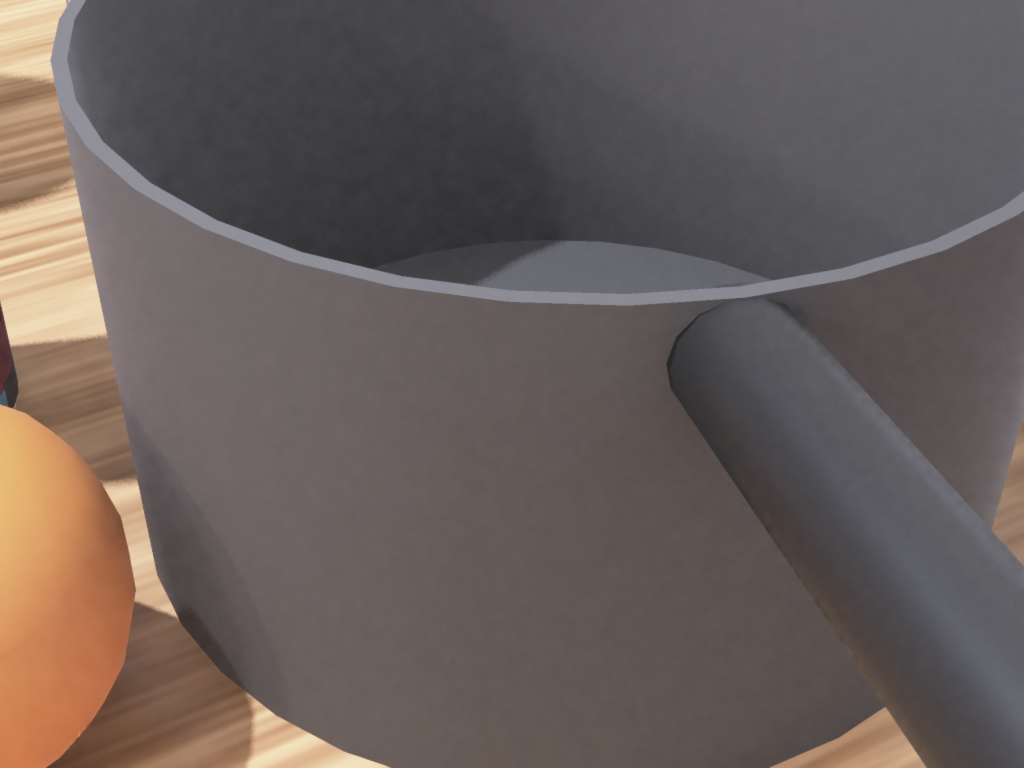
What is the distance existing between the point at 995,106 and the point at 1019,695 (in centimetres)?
22.7

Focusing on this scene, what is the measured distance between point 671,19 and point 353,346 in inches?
7.76

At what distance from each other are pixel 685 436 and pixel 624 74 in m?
0.195

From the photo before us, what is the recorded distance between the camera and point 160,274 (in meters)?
0.275

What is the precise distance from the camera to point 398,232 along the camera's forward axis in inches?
17.70

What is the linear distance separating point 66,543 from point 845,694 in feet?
0.484

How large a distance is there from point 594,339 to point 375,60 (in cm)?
19.3

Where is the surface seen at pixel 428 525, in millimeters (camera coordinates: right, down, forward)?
(-14, 23, 275)

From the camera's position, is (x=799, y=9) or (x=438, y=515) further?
(x=799, y=9)

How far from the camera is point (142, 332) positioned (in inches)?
11.56

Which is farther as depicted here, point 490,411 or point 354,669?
point 354,669

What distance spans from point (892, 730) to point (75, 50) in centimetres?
20.6

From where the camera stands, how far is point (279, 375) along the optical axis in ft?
0.880

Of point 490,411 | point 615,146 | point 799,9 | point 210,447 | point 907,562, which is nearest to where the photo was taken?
point 907,562

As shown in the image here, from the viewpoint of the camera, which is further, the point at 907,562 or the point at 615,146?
the point at 615,146

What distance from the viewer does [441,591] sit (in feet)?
0.932

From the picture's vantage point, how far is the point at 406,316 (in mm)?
249

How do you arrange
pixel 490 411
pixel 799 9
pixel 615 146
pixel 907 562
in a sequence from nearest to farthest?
pixel 907 562 → pixel 490 411 → pixel 799 9 → pixel 615 146

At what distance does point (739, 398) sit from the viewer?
225 millimetres

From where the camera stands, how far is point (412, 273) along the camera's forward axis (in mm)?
450

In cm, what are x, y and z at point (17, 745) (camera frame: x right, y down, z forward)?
(-8.4, 6.2, 28.3)

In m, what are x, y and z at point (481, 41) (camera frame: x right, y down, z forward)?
(-0.008, -0.088, 0.427)

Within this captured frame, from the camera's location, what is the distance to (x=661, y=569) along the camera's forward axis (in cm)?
27.7
